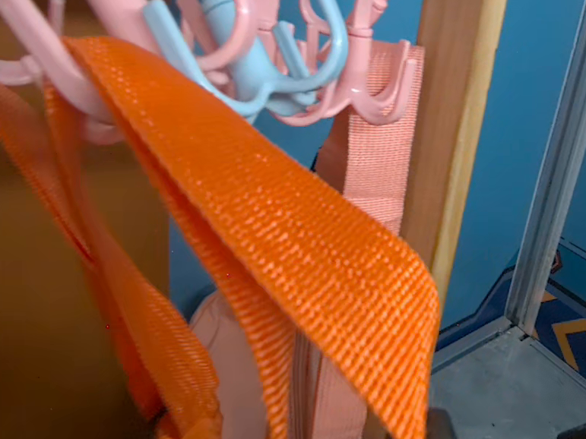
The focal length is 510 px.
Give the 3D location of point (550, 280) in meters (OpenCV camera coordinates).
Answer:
(0.444, 0.103, 0.825)

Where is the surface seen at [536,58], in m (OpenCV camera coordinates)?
(0.333, -0.207, 0.632)

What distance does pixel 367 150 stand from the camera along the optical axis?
0.272 metres

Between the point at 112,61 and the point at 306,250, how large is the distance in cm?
7.0

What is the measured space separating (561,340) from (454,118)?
73.2 cm

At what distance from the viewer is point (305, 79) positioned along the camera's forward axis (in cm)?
19.2

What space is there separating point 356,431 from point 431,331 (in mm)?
297

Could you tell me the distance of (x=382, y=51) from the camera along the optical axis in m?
0.256

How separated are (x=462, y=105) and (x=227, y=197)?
179 millimetres

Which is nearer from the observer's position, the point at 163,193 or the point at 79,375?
the point at 163,193

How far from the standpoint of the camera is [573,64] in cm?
67.2

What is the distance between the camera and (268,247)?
0.099 metres

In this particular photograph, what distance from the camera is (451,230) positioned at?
28.2 cm

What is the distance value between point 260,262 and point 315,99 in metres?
0.115

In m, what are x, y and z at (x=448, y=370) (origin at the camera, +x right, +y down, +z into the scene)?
(0.231, 0.207, 0.751)

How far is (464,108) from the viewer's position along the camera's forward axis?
249 mm

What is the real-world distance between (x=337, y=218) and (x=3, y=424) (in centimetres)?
46.2

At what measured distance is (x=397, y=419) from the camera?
8.5cm

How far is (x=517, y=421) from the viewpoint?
0.673 meters
